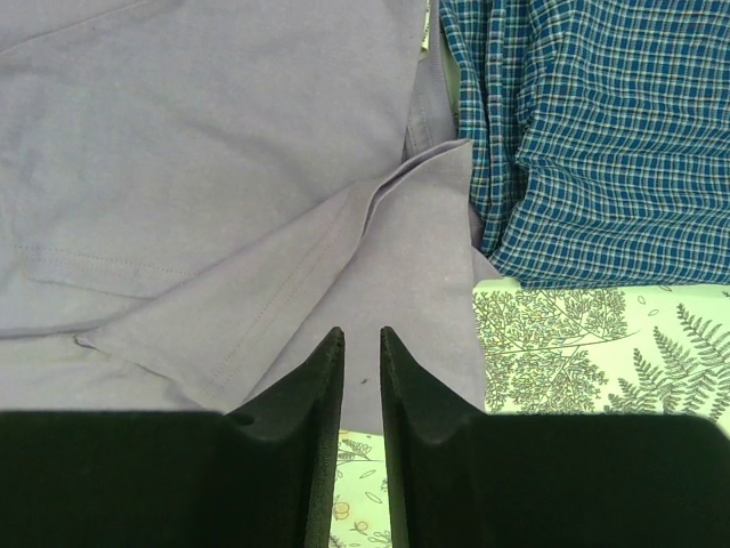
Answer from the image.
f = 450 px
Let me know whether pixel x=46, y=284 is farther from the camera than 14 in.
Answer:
No
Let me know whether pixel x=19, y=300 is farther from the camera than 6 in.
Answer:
Yes
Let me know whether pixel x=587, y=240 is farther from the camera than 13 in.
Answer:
No
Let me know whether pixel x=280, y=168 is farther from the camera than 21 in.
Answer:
No
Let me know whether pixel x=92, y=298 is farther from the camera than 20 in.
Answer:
No
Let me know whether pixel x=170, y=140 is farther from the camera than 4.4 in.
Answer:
Yes
